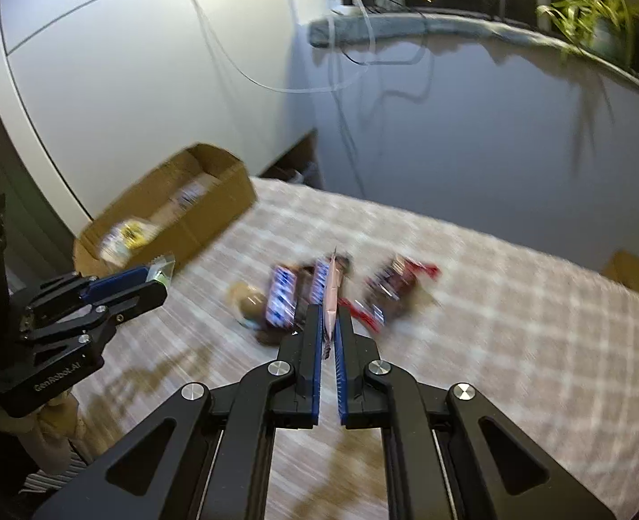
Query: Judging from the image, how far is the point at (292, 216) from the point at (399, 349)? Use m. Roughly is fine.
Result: About 0.19 metres apart.
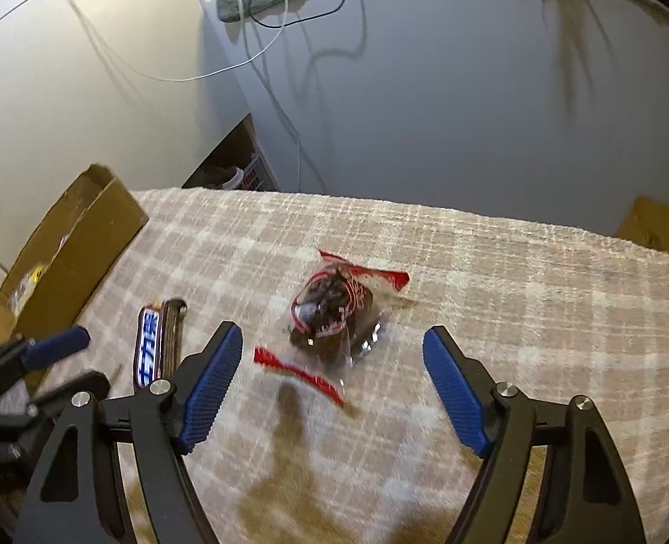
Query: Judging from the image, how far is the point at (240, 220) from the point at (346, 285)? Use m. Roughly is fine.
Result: About 0.13 metres apart.
